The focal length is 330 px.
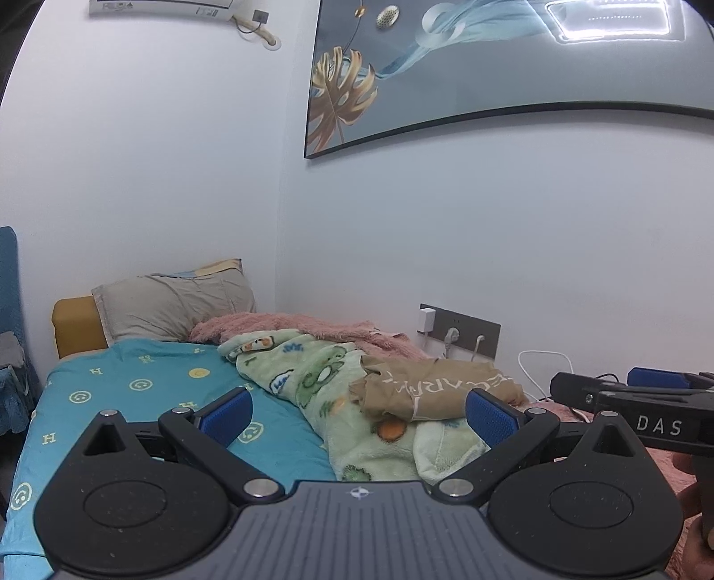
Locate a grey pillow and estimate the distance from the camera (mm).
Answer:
[174, 304], 1175 mm

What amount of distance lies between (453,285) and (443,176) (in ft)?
0.98

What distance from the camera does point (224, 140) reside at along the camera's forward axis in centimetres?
133.2

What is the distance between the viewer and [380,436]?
20.26 inches

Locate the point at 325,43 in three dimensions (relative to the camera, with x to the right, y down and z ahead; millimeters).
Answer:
(-159, -1199, 1116)

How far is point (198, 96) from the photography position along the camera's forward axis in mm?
1186

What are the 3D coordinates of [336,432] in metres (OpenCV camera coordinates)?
(-0.044, 0.216, 0.572)

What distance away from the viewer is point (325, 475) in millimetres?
582

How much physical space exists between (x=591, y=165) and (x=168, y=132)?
5.166 ft

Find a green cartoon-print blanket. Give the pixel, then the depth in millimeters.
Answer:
[321, 379], 753 millimeters

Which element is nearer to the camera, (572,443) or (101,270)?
(572,443)

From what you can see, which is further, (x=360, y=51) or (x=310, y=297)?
(x=310, y=297)

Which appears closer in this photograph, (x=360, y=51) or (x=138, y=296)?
(x=360, y=51)

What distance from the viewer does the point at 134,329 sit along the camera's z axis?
1039 millimetres

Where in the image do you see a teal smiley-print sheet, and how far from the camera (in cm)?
(134, 402), 71.3 cm

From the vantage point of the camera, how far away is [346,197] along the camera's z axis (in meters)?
1.16

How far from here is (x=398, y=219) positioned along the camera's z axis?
0.98m

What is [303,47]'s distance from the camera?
4.248ft

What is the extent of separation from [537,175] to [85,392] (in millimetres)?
1311

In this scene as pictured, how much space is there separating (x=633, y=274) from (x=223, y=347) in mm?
1136
